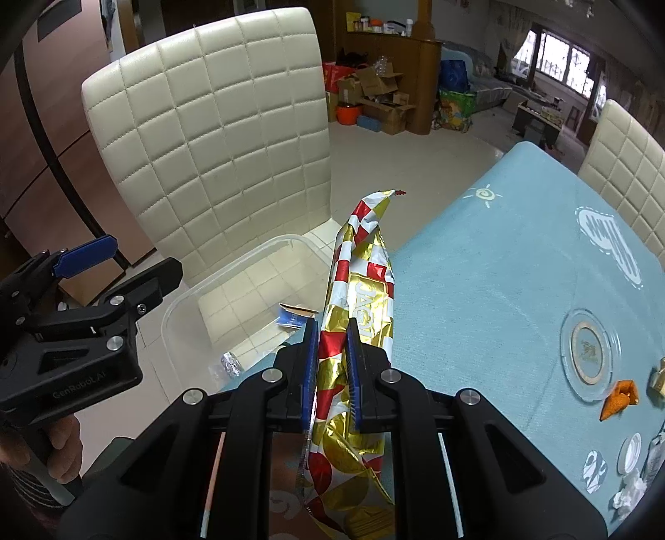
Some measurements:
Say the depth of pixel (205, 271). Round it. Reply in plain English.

Estimated at 49cm.

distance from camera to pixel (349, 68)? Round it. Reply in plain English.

Maybe 166cm.

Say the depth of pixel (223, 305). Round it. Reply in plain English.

40cm from the camera.

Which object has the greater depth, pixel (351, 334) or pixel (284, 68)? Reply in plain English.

It's pixel (284, 68).

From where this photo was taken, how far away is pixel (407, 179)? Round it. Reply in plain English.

I'd estimate 151cm.

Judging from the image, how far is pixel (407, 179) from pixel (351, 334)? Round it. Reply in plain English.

159cm or so.

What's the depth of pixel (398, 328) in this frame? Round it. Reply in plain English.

It's about 15cm away.

